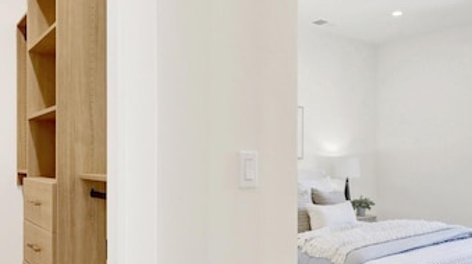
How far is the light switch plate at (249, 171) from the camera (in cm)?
142.8
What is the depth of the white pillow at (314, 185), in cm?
463.9
